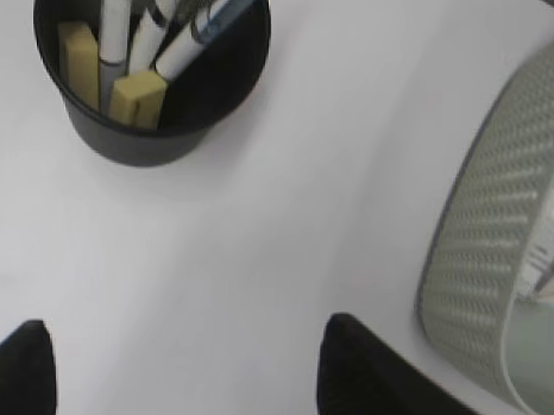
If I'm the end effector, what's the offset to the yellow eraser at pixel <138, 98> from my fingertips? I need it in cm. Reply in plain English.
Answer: 2.0 cm to the left, 2.5 cm up and 15.1 cm forward to get there.
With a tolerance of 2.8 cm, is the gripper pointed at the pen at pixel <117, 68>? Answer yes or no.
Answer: No.
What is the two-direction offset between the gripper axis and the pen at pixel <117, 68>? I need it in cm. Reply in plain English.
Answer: The sideways and vertical offset from the gripper's axis to the pen at pixel <117, 68> is 2.8 cm to the left and 3.7 cm up.
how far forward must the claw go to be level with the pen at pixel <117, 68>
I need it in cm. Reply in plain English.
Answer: The pen at pixel <117, 68> is 15.4 cm ahead.
